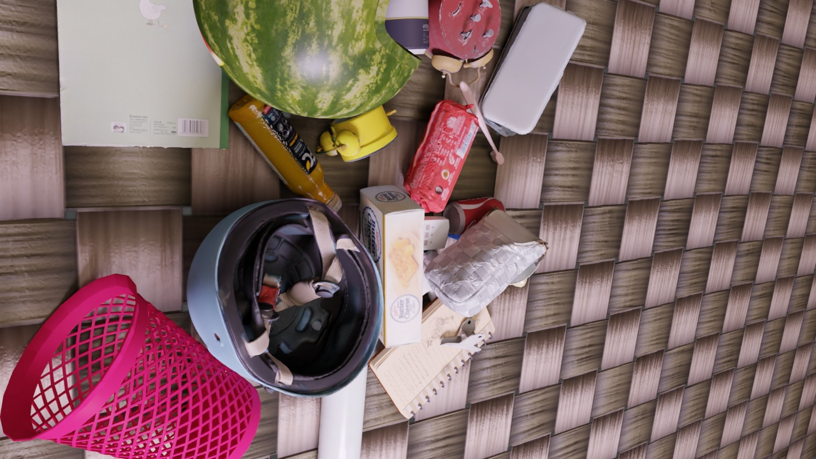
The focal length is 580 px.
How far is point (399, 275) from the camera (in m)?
0.797
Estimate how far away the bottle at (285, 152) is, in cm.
75.3
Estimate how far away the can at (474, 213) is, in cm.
94.9
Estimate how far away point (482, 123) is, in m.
0.908
